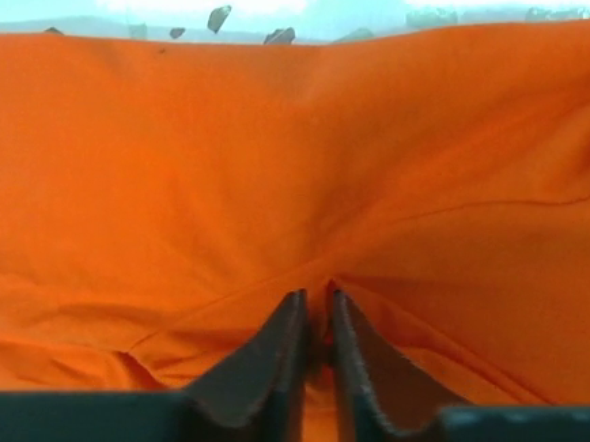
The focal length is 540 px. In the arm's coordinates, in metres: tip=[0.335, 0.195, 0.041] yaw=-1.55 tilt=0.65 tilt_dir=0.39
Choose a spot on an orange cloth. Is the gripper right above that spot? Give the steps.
Orange cloth: at (521, 192)
Spot straight below the gripper: (326, 293)
Offset right in the picture ≈ 0.051 m
Offset up in the picture ≈ 0.033 m
Picture right, in the arm's axes = (cos(yaw), sin(yaw)) = (cos(-1.55), sin(-1.55)) = (0.021, -1.000)
Picture up, in the arm's axes = (-sin(yaw), cos(yaw)) = (1.000, 0.021)
Move = offset right · picture right + offset up · picture up = 0.051 · (0.021, -1.000) + 0.033 · (1.000, 0.021) = (0.034, -0.050) m
Target = tip + move = (0.335, 0.195) + (0.034, -0.050) = (0.369, 0.145) m
Distance to move = √(0.034² + (-0.050)²) = 0.060 m
Lined up (within 0.02 m)? 0.060 ≥ 0.02, so no
